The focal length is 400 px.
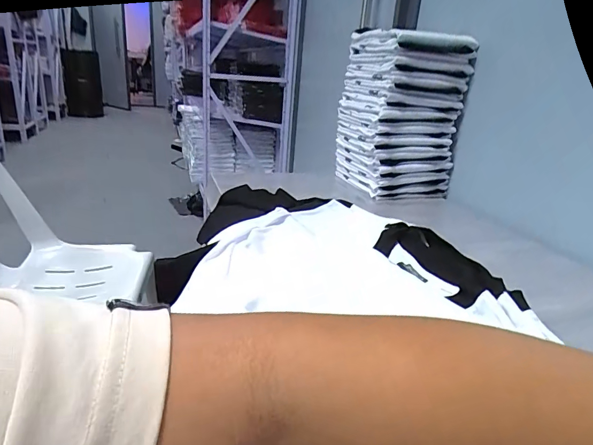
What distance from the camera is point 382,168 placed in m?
1.06

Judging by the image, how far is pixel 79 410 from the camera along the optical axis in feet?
0.42

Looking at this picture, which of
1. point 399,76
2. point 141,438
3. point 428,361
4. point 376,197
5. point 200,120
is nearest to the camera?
point 141,438

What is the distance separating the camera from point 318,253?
0.69 metres

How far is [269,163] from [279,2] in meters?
1.04

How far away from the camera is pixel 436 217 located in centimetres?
109.6

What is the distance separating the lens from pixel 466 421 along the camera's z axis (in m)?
0.15

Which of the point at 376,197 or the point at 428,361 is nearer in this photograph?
the point at 428,361

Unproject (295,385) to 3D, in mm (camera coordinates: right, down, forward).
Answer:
(0, 61, 150)

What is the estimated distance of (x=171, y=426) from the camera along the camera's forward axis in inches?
5.45

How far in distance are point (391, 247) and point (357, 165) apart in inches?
22.36

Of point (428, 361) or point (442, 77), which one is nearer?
point (428, 361)

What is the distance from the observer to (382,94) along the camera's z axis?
40.05 inches

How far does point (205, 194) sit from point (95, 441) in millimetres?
2616

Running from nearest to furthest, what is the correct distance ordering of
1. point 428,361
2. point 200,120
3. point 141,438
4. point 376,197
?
point 141,438, point 428,361, point 376,197, point 200,120

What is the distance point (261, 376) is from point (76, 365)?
0.06 meters

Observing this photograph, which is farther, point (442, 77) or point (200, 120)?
point (200, 120)

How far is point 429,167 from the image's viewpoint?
41.60 inches

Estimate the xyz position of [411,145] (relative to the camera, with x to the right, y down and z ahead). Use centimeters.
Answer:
(29.8, -19.9, 104.1)

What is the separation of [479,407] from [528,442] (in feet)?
0.07

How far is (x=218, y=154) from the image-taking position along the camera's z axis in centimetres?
277.0

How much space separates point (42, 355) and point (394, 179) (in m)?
1.01

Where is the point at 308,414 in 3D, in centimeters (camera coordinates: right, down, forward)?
(0.4, 7.0, 14.8)
